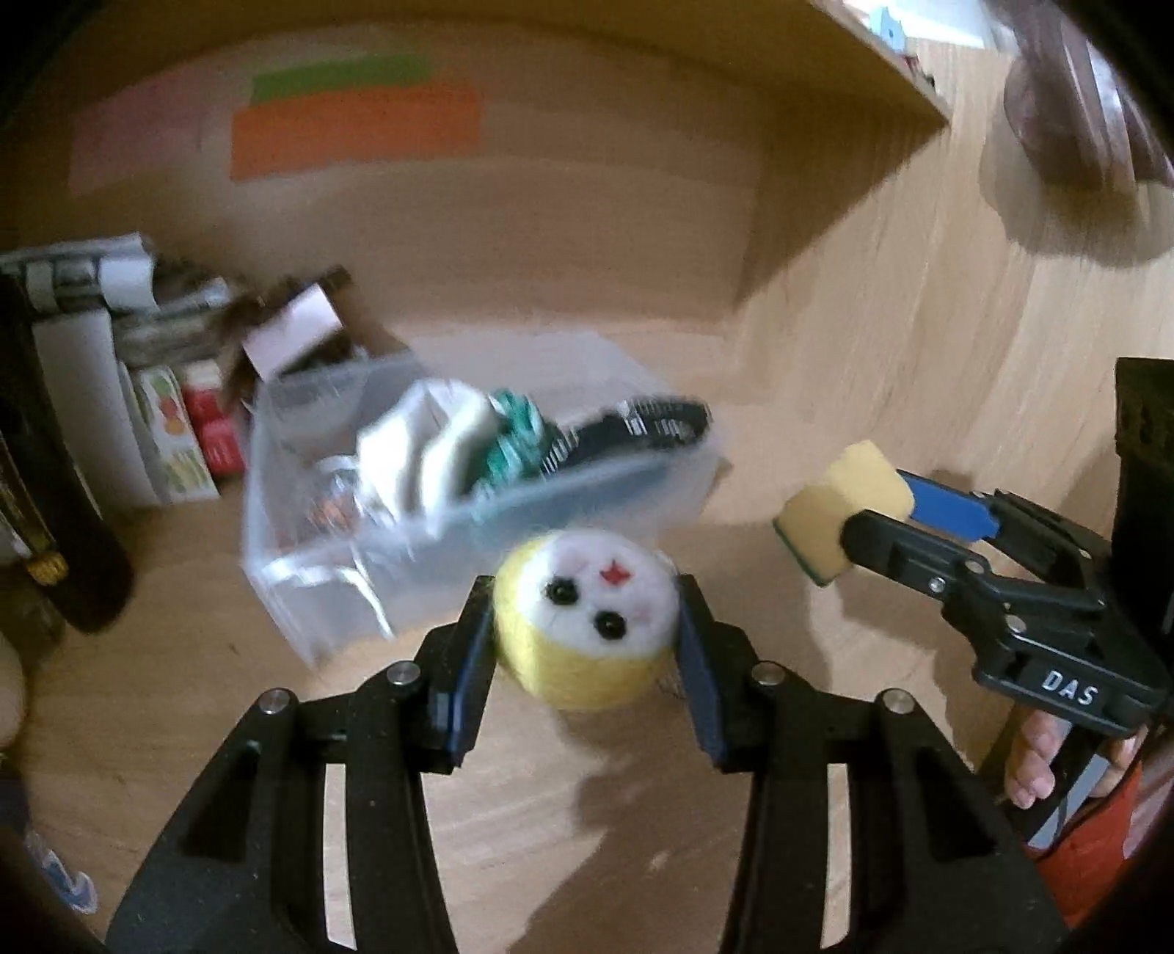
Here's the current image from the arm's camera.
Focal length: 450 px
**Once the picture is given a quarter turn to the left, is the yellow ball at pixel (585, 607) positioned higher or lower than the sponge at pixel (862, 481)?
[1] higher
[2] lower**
2

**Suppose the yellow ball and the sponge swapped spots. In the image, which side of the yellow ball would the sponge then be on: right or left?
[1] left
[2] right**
1

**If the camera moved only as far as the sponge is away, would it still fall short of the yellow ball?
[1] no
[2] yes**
1

